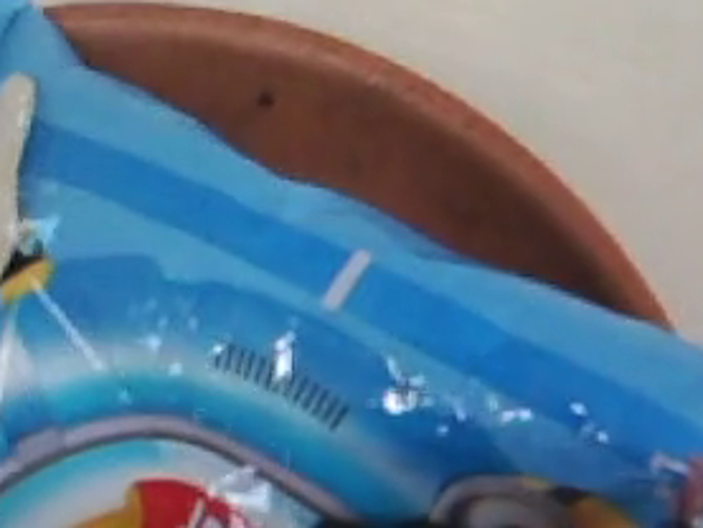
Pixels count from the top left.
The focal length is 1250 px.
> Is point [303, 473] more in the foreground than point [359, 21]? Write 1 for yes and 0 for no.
1
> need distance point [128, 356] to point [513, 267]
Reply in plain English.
They're about 53 mm apart.
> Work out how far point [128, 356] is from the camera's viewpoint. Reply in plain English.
It's 120 mm away.
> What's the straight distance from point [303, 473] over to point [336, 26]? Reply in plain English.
I get 74 mm.
